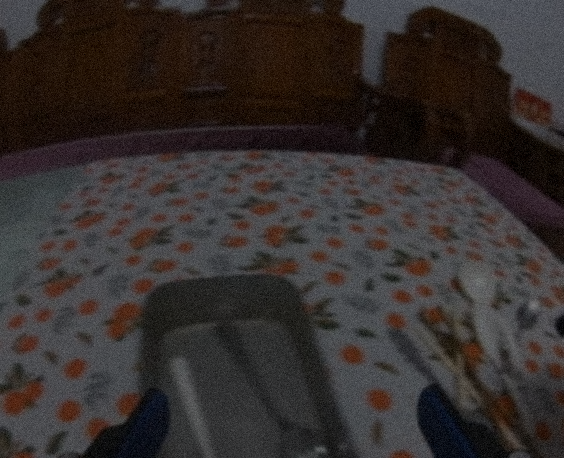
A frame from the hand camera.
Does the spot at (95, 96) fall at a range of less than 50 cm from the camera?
no
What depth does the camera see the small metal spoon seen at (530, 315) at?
32.0 cm or so.
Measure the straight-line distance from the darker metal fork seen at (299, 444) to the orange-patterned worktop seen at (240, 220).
My estimate is 30.2 cm.
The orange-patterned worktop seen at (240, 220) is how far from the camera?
The orange-patterned worktop seen at (240, 220) sits about 45.0 cm away.
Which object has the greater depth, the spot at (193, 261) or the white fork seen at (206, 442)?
That would be the spot at (193, 261).
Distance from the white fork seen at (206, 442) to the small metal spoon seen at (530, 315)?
Just about 37.6 cm.
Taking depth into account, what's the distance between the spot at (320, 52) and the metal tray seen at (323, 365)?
It comes to 128.4 cm.
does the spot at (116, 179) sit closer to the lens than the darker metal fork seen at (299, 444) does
no
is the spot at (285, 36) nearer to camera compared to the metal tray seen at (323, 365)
no
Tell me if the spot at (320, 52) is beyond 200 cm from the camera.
no
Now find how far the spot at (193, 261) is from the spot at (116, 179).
Close to 28.9 cm.
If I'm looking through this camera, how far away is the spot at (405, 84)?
It's roughly 130.6 cm from the lens.
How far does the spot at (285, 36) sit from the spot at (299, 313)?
It comes to 122.7 cm.
